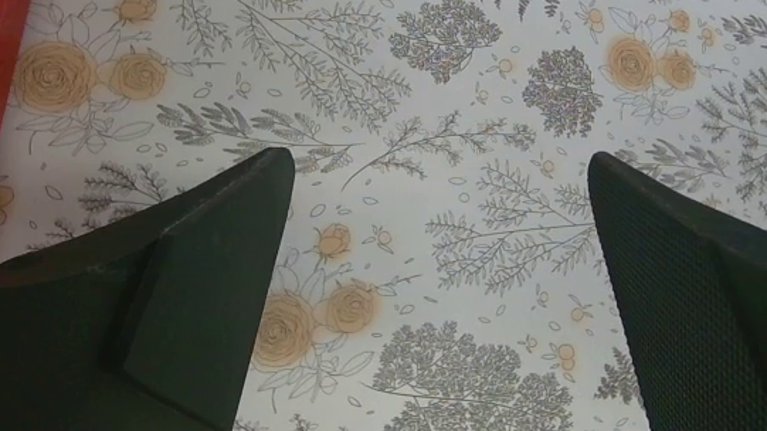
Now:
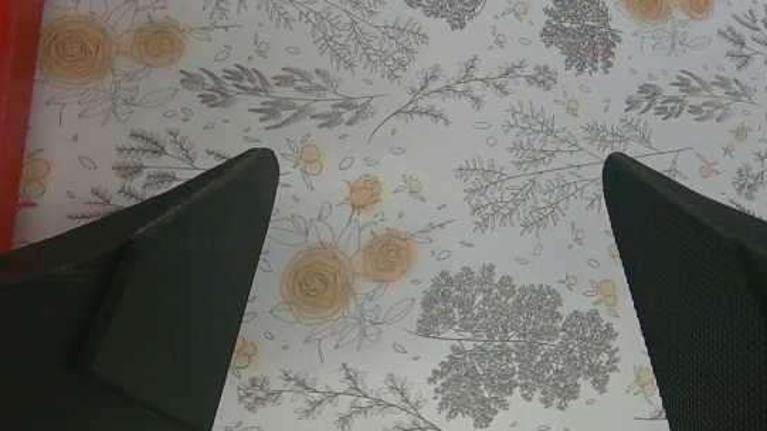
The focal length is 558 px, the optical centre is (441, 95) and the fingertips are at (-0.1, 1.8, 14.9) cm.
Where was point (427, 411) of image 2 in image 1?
out of view
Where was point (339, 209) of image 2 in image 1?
[306, 256]
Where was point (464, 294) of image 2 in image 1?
[423, 350]
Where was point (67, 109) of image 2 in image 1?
[38, 137]
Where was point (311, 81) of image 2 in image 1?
[289, 125]
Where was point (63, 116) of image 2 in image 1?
[32, 144]
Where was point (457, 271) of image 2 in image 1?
[418, 326]
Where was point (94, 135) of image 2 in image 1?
[63, 165]
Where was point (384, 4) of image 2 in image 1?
[371, 53]
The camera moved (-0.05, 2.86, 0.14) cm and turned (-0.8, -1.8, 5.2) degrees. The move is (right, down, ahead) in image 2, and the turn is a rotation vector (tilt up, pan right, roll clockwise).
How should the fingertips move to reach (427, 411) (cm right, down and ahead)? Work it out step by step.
In image 1: out of view, so can't triangulate
Estimated depth ~ 31.0 cm
Right of the camera = (x - centre x) * depth / focal length = (427 - 441) * 31.0 / 558 = -0.8 cm
Down from the camera = (y - centre y) * depth / focal length = (411 - 95) * 31.0 / 558 = 17.6 cm
Offset = (right, down, depth) - fingertips = (-0.8, 17.6, 31.0) - (-0.1, 1.8, 14.9) = (-0.7, 15.8, 16.1) cm
Between the fingers? no
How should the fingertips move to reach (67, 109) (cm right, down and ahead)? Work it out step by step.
In image 1: (38, 137)
Lens distortion: small
Without the rotation = (38, 137) rotated by (0.8, 1.8, -5.2) degrees = (70, 163)
Shift in y = 163 - 109 = 54 px
Pixels from centre = 163 - 95 = 68 px
Depth = (focal length * move down - pixels from centre * move ahead) / shift = (558 * 2.86 - 68 * 0.14) / 54 = (1595.88 - 9.52) / 54 = 1586.36 / 54 = 29.4 cm
Right of the camera ~ -20.0 cm
Down from the camera ~ 0.7 cm
Offset = (right, down, depth) - fingertips = (-20.0, 0.7, 29.4) - (-0.1, 1.8, 14.9) = (-19.9, -1.1, 14.5) cm
Between the fingers? no
